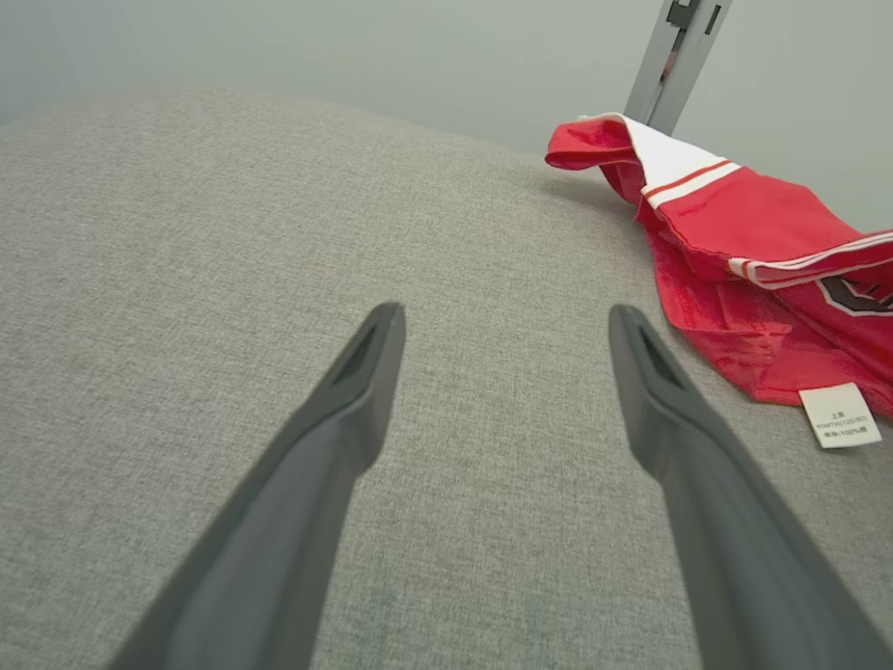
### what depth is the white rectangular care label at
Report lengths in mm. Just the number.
235

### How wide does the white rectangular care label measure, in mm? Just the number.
27

